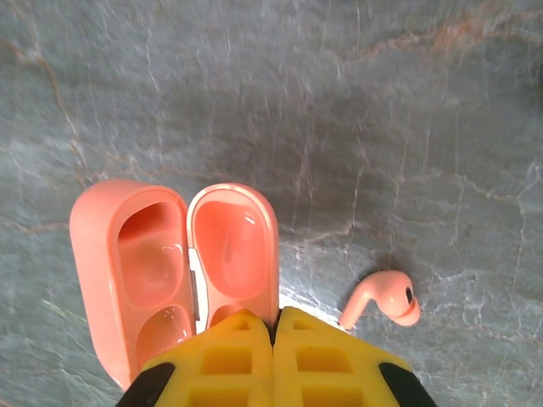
Determine whether the salmon-pink charging case at <144, 254> is located at a distance greater than 20 cm from the camera.
A: No B: Yes
-> A
Judging from the image, how far is pixel <67, 126> from the tabletop at <356, 102>?
A: 11.5 cm B: 7.2 cm
-> A
Looking at this photo, what's the depth of pixel <10, 123>?
A: 38.2 cm B: 23.0 cm C: 63.5 cm D: 13.8 cm
-> D
Tell me the distance from the viewpoint to the tabletop at <356, 102>.
A: 6.4 cm B: 11.6 cm C: 3.5 cm D: 1.9 cm
-> B
Compute the depth of pixel <278, 90> in camera coordinates.
A: 21.2 cm B: 11.9 cm
-> B
Quick one: depth of pixel <439, 58>?
A: 20.9 cm B: 40.1 cm C: 10.9 cm
-> C
How far off is pixel <422, 175> from whoever took this picture?
A: 2.5 cm B: 11.8 cm C: 1.2 cm D: 5.4 cm
-> B
how far pixel <278, 90> from the salmon-pink charging case at <144, 254>
A: 7.3 cm B: 13.9 cm
-> A
